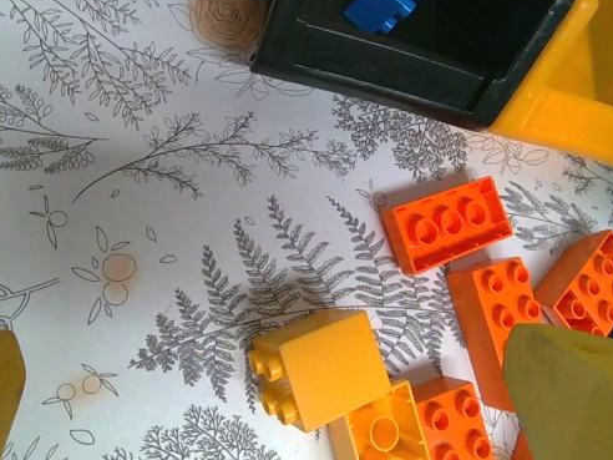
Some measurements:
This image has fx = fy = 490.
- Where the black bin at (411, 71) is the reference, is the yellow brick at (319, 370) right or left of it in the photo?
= left
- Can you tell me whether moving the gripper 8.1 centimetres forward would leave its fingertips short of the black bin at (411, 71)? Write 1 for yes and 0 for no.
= 1
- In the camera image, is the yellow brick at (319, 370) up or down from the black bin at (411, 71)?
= down
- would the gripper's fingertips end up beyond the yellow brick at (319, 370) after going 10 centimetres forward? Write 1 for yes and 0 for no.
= 1
